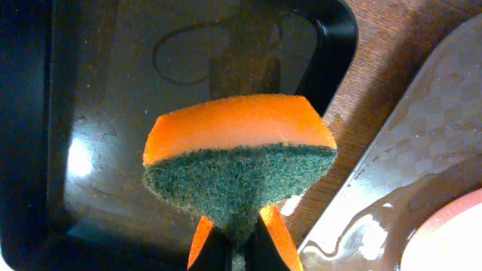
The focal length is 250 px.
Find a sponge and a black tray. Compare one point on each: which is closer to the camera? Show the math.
Sponge: pixel (239, 150), depth ≈ 6.1 cm
Black tray: pixel (57, 238), depth ≈ 23.5 cm
Comparison: 6.1 < 23.5
Answer: sponge
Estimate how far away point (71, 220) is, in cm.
23.3
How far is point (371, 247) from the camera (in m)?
0.239
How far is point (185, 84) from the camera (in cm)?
17.7
